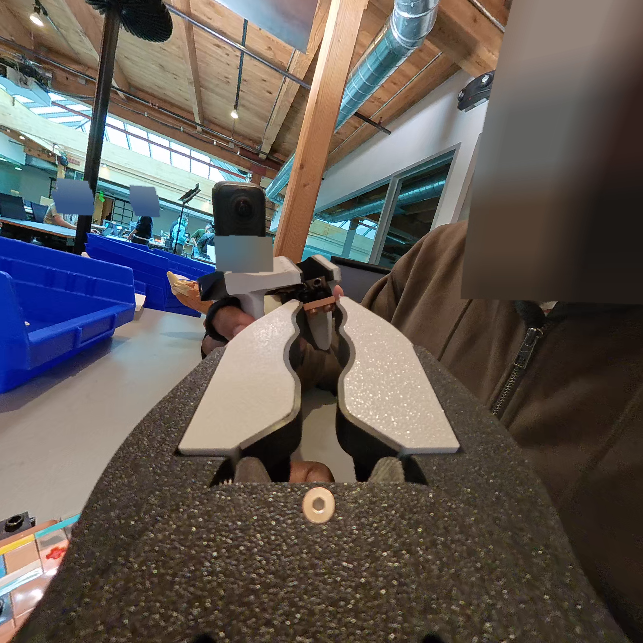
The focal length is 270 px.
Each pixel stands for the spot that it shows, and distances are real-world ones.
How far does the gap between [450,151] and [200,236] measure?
4.185 metres

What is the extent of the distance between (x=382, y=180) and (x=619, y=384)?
3.788 metres

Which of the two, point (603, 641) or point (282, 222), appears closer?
point (603, 641)

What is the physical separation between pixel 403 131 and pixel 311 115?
2.128 metres

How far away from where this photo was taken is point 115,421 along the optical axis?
227mm

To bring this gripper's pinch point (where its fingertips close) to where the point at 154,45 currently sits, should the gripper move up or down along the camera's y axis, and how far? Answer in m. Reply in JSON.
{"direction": "up", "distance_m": 3.600}

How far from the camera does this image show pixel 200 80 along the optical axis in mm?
4077

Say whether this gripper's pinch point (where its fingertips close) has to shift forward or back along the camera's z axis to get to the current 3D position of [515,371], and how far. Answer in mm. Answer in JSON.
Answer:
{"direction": "forward", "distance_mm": 79}

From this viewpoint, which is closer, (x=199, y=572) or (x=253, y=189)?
(x=199, y=572)

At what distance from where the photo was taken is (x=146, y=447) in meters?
0.064

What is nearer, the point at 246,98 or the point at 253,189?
the point at 253,189

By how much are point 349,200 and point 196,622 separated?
508.9 cm

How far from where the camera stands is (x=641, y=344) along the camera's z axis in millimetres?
174

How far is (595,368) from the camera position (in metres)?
0.187

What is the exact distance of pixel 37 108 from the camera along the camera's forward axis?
4.654 m

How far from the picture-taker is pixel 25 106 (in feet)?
15.123

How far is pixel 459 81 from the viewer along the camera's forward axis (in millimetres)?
2523

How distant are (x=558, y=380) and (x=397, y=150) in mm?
3763

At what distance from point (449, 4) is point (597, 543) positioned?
9.241 ft

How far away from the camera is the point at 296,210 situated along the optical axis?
1753 mm

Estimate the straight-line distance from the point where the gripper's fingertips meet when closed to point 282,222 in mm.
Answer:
1749

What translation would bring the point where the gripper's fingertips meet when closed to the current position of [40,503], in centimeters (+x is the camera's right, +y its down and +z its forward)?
(-15.5, 11.0, 0.6)

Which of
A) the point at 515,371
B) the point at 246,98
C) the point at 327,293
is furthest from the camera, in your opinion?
the point at 246,98

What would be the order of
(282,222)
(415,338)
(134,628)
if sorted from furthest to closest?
1. (282,222)
2. (415,338)
3. (134,628)

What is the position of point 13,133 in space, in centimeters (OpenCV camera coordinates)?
(-538.1, -328.8, 470.9)

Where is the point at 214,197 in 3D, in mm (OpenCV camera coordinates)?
(-89, -104, 225)

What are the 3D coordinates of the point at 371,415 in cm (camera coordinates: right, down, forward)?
(1.3, 2.5, 7.1)
